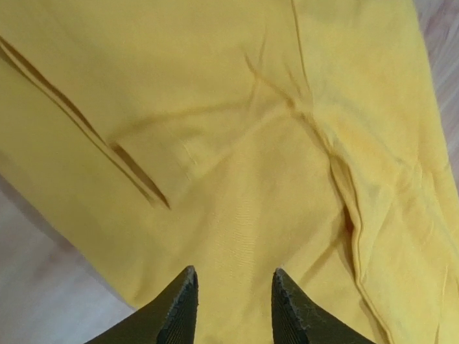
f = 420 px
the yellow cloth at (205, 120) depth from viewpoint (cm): 18.6
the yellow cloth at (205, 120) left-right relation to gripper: left
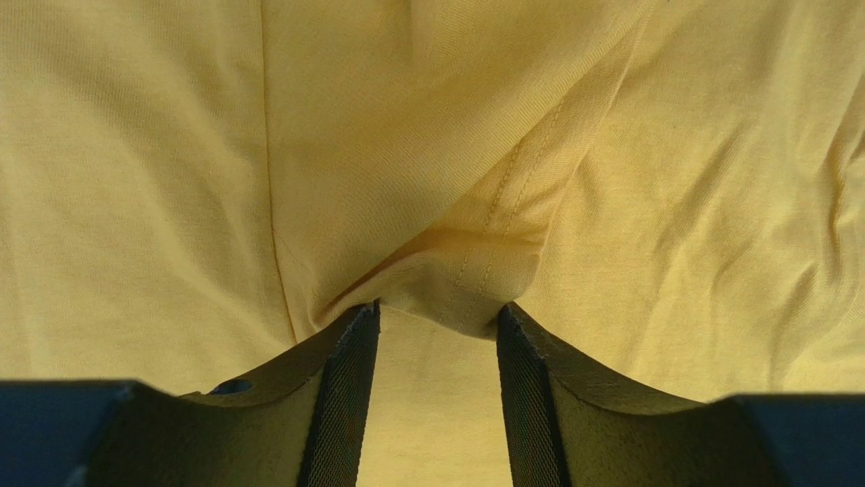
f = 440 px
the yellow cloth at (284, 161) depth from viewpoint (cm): 13.7
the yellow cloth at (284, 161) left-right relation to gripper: left
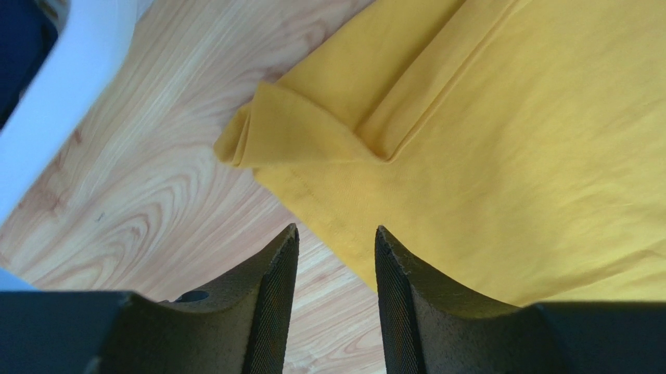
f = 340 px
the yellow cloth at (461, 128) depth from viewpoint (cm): 19.1
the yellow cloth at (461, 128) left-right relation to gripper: right
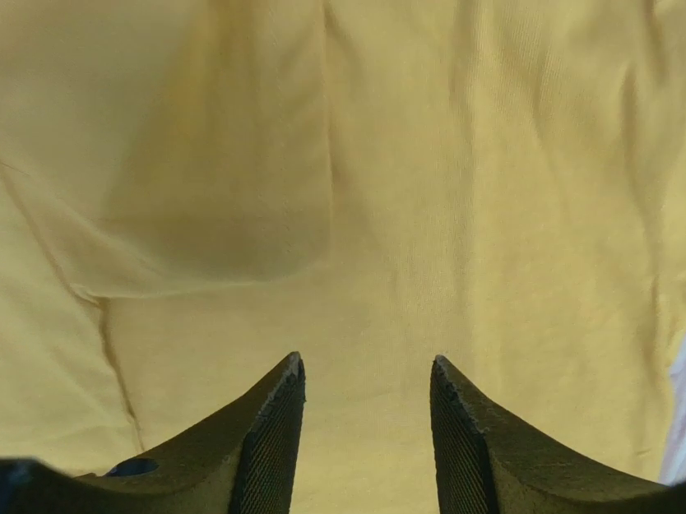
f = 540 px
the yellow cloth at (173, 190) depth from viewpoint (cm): 16.7
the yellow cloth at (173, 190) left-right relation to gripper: left
